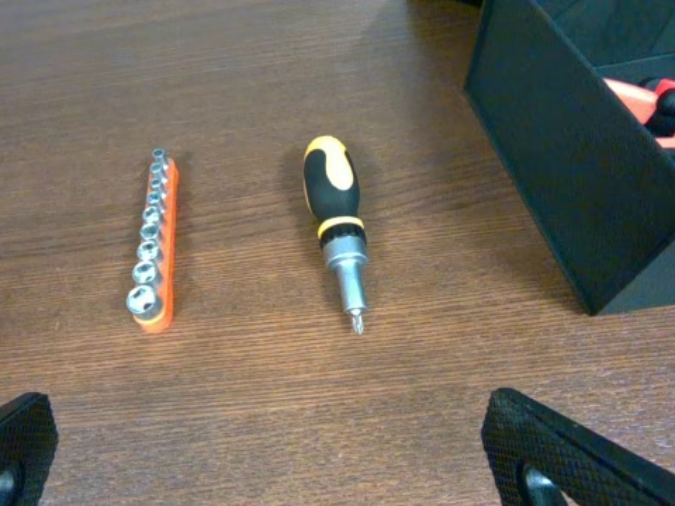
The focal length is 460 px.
Relative to where the gripper currently aims, the yellow-and-black screwdriver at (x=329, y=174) lies 0.032 m right and 0.002 m up.
Looking down the gripper's axis, the fingertips are behind the yellow-and-black screwdriver by 0.171 m.
